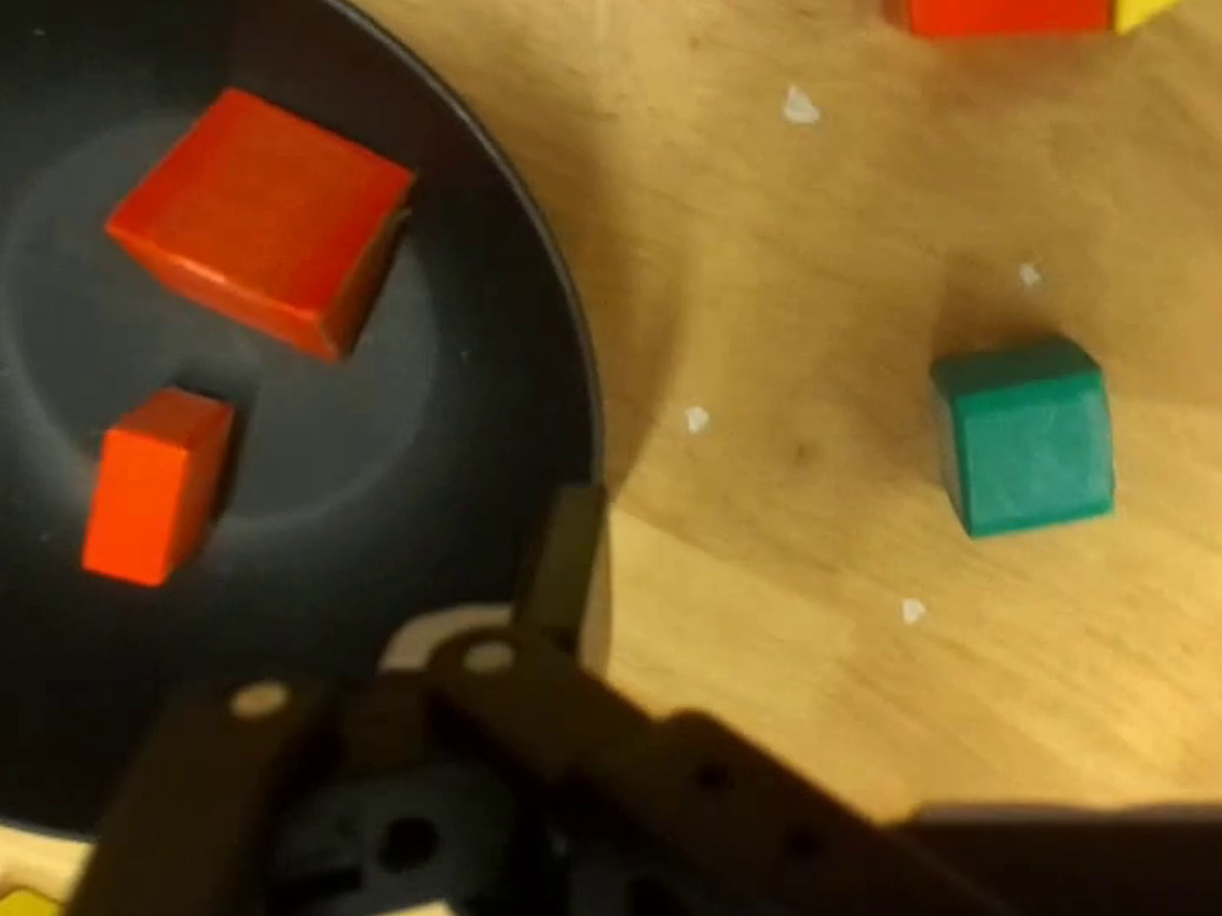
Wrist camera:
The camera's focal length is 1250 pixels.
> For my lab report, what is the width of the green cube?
1.4 inches
